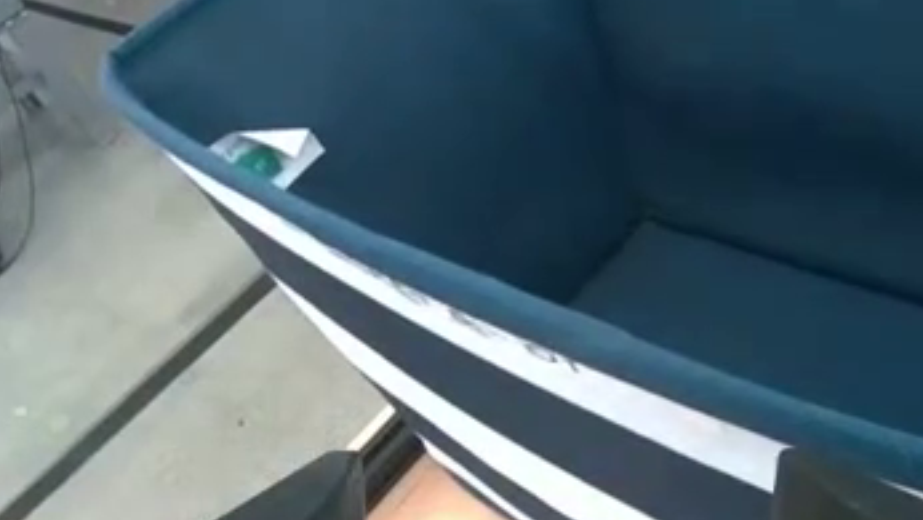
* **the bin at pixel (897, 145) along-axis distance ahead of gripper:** 297 millimetres
